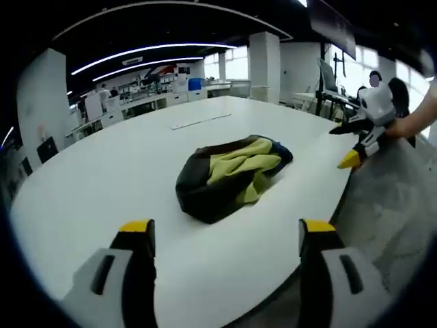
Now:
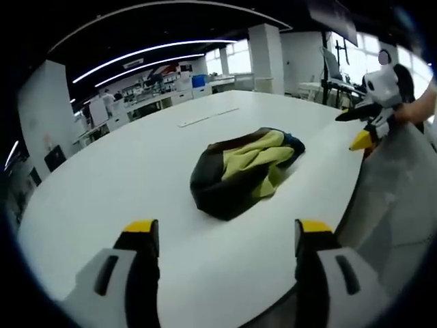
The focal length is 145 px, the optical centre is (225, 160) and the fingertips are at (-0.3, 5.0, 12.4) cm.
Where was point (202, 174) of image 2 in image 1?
[188, 177]
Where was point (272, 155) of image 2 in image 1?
[258, 162]
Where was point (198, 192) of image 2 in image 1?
[183, 194]
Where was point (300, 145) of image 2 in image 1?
[288, 154]
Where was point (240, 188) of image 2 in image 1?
[225, 193]
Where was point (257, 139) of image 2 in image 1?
[245, 145]
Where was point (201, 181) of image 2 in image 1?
[187, 184]
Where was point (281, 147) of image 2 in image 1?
[268, 155]
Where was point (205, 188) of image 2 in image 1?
[191, 191]
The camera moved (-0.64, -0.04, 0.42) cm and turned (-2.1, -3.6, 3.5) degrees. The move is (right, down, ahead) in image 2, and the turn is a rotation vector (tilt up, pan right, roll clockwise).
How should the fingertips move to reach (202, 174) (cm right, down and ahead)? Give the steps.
Match in image 1: (188, 177)
Lens distortion: small
Corrected for the turn = (188, 177) rotated by (2.1, 3.6, -3.5) degrees = (199, 173)
Parallax in x = 199 - 202 = -3 px, too small to triangulate
Estimated depth ~ 21.9 cm
Right of the camera = (x - centre x) * depth / focal length = (202 - 225) * 21.9 / 145 = -3.5 cm
Down from the camera = (y - centre y) * depth / focal length = (174 - 160) * 21.9 / 145 = 2.1 cm
Offset = (right, down, depth) - fingertips = (-3.5, 2.1, 21.9) - (-0.3, 5.0, 12.4) = (-3.2, -2.9, 9.5) cm
Would closing now pinch that exact spot? no
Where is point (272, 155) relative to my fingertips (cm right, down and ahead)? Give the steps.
Match in image 1: (258, 162)
Lens distortion: small
Corrected for the turn = (258, 162) rotated by (2.1, 3.6, -3.5) degrees = (268, 154)
Parallax in x = 268 - 272 = -4 px, too small to triangulate
Estimated depth ~ 23.6 cm
Right of the camera ~ 8.1 cm
Down from the camera ~ -0.9 cm
Offset = (right, down, depth) - fingertips = (8.1, -0.9, 23.6) - (-0.3, 5.0, 12.4) = (8.4, -5.9, 11.2) cm
Would closing now pinch that exact spot? no
